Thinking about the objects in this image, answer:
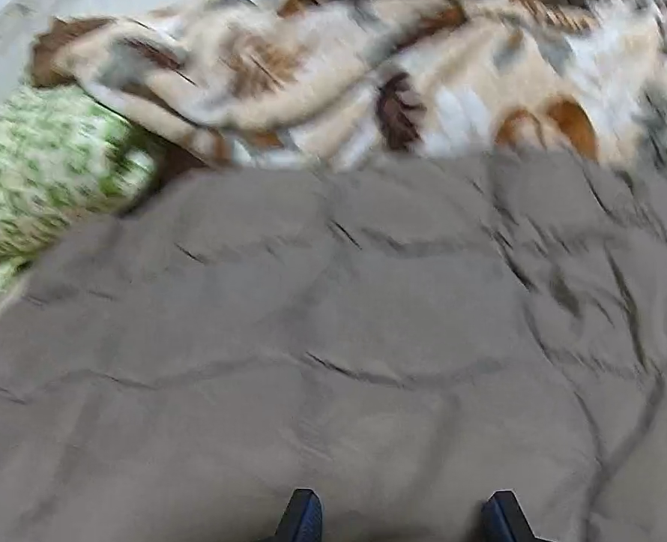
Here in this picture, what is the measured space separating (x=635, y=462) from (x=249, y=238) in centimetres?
21.3

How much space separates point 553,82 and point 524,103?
41mm

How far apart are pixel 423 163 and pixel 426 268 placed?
0.096 meters

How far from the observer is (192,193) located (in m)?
0.302

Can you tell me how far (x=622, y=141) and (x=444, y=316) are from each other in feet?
1.069

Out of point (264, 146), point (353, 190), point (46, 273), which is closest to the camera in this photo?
point (353, 190)

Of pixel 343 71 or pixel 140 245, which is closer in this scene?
pixel 140 245

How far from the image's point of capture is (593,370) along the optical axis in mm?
149

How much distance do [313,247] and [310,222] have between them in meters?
0.028

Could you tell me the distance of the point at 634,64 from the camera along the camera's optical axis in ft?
1.243

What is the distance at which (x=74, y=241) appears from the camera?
13.42 inches

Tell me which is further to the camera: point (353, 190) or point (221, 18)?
point (221, 18)

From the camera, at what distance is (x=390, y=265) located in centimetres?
21.5

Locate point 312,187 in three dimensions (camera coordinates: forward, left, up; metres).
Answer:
(0.283, 0.014, 0.052)

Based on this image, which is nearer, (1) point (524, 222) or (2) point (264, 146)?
(1) point (524, 222)

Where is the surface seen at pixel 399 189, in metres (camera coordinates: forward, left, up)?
(0.266, -0.037, 0.048)

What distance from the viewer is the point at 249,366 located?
0.169 m

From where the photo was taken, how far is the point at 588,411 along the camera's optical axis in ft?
0.443

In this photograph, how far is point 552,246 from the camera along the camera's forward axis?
8.66 inches

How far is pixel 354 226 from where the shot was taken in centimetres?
24.9

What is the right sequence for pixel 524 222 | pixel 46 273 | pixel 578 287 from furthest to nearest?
pixel 46 273 → pixel 524 222 → pixel 578 287

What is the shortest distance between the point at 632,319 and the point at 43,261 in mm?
424

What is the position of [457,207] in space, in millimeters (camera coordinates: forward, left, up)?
(249, -67, 37)
